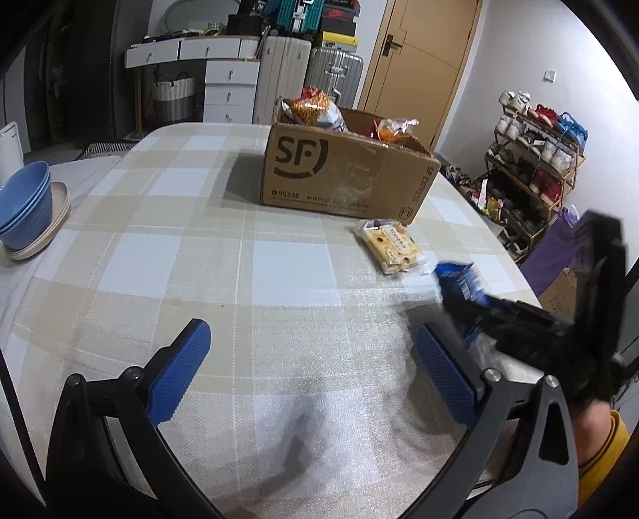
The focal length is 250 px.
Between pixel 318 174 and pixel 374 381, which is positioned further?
pixel 318 174

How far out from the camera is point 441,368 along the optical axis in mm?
87

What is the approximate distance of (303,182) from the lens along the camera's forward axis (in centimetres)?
31.9

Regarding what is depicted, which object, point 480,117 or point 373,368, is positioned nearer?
point 373,368

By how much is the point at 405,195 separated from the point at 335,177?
11.0 cm

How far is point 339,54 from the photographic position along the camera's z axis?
1.360 metres

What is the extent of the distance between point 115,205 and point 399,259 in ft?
1.362

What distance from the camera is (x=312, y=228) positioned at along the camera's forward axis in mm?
325

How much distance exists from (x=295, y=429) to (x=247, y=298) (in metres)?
0.131

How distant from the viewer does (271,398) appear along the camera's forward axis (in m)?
0.170

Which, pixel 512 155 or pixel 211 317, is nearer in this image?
pixel 211 317

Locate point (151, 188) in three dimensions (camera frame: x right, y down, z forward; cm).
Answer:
(-26.3, -10.4, 32.0)

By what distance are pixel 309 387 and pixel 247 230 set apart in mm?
198

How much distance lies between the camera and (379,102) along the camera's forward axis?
208.4cm

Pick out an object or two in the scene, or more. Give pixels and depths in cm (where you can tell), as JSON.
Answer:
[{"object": "brown SF cardboard box", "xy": [344, 175], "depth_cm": 31.5}, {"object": "shoe rack", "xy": [536, 161]}, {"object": "yellow cracker packet", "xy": [393, 247], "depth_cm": 30.5}]

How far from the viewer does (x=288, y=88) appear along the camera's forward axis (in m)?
1.510

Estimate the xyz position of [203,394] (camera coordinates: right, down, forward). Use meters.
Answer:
(-0.089, 0.110, 0.156)

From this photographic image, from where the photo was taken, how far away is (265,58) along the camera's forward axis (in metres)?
1.313
